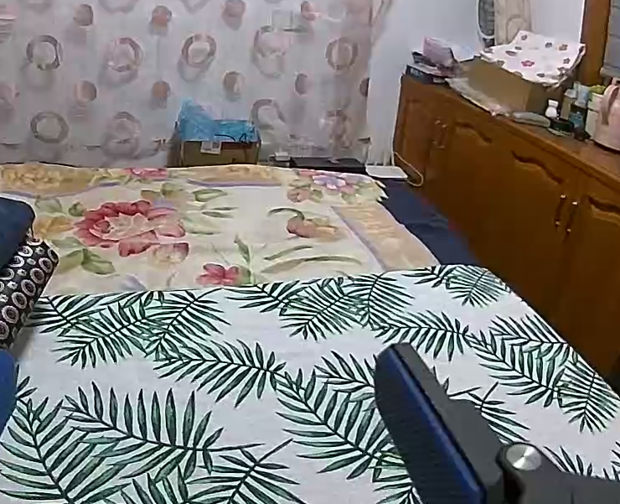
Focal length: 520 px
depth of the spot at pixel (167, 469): 31 cm
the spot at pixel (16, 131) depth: 180 cm
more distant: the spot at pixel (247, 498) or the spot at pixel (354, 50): The spot at pixel (354, 50)
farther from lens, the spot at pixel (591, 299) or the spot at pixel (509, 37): The spot at pixel (509, 37)
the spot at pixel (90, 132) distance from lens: 191 cm
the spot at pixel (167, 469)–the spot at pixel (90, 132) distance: 189 cm
